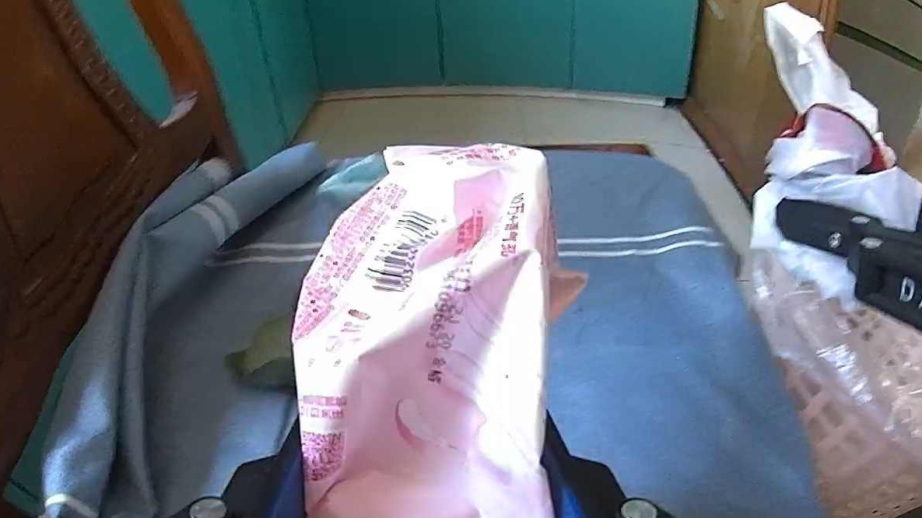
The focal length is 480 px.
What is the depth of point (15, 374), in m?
0.17
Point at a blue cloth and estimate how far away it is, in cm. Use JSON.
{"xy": [667, 385], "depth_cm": 22.4}
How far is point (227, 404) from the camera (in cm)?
24.9
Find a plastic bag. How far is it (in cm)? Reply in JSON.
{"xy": [433, 290], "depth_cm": 9.8}
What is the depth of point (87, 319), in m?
0.22
